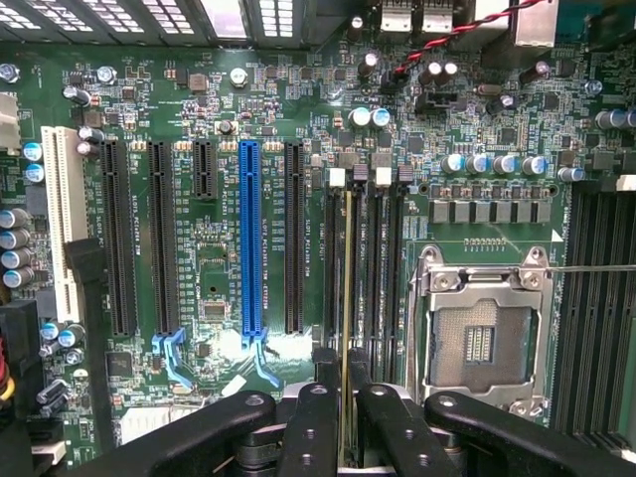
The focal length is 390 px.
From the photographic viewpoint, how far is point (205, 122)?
182 millimetres

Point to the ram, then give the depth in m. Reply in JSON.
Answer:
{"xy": [347, 288], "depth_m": 0.191}

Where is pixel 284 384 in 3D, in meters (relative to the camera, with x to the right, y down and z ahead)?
(-0.017, 0.073, 0.202)

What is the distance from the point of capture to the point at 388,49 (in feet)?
0.597

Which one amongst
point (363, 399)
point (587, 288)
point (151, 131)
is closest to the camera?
point (363, 399)

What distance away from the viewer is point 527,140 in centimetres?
19.3

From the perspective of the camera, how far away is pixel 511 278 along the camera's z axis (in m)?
0.201

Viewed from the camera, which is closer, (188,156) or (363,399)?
(363,399)

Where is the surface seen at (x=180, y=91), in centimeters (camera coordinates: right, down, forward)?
(-6.3, -7.0, 18.0)

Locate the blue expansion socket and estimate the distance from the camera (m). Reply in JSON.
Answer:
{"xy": [250, 238], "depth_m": 0.186}

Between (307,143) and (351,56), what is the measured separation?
0.045m

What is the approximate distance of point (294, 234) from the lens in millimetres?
189

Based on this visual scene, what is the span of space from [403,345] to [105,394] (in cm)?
15.3

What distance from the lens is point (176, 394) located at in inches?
7.85

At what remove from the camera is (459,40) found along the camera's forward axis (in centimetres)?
17.2

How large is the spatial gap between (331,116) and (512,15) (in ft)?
0.277

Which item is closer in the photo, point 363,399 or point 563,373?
point 363,399

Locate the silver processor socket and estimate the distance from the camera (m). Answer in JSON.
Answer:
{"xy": [482, 333], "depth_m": 0.203}

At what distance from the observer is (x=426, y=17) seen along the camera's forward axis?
16.7 centimetres

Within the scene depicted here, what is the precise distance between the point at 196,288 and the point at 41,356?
0.255ft
